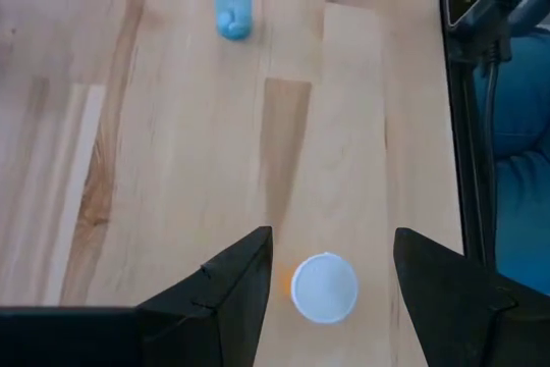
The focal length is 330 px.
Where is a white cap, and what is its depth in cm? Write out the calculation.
Pixel: (324, 289)
Edges: (324, 252), (324, 323)
Size in pixels = 323 − 252 = 71 px
Real size ≈ 2.7 cm
Depth = focal length × real size ÷ size in pixels = 330 × 2.7 ÷ 71 = 12.5 cm
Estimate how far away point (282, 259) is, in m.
0.20
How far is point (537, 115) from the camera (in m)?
0.46
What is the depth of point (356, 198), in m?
0.22
